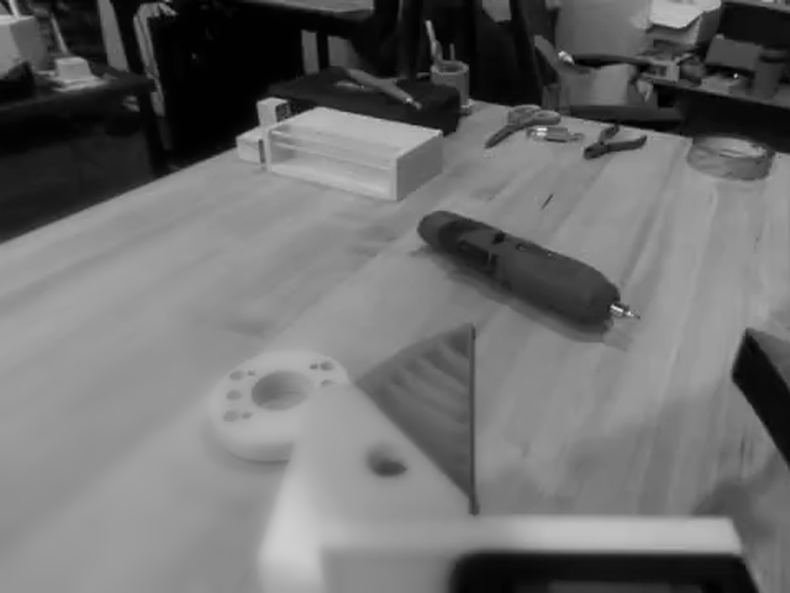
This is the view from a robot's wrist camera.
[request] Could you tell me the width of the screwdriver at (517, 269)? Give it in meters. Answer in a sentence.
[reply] I'd estimate 0.047 meters.
